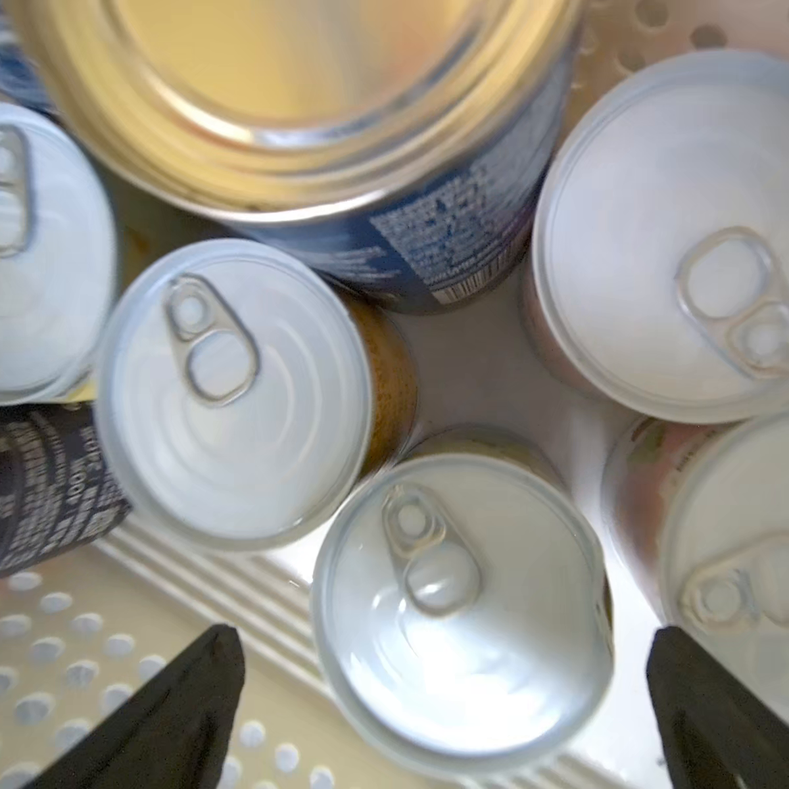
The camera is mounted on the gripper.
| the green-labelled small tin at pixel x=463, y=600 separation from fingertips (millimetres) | 14 |
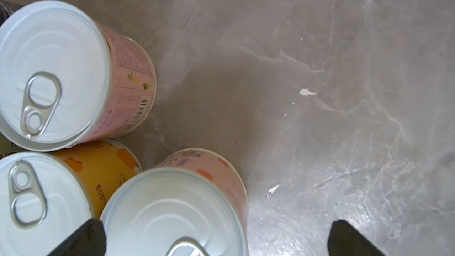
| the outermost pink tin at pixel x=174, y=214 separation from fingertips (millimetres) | 28 |
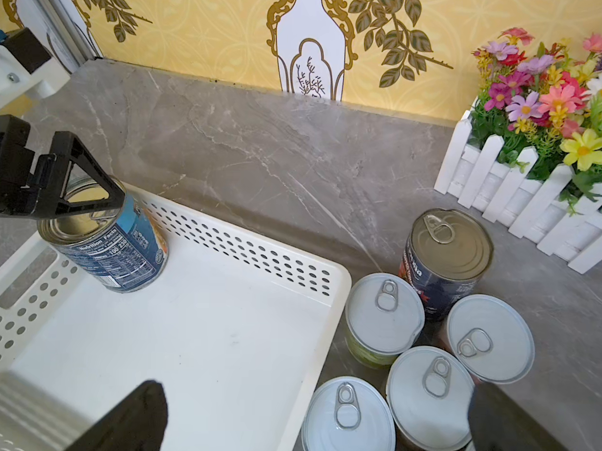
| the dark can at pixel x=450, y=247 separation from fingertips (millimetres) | 237 |
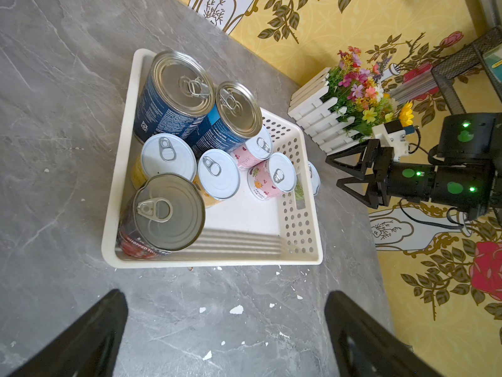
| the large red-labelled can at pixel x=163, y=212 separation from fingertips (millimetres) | 125 |
